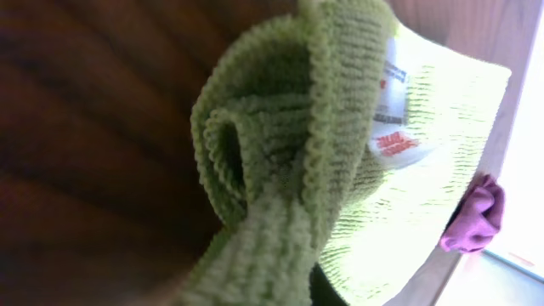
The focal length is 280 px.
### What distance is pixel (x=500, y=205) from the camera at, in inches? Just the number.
18.8

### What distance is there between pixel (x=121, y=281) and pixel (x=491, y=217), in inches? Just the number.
22.7

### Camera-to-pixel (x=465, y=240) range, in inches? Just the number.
17.6

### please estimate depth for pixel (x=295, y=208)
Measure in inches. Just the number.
2.5

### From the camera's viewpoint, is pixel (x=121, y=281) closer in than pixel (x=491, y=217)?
yes

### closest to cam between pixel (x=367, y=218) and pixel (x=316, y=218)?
pixel (x=316, y=218)

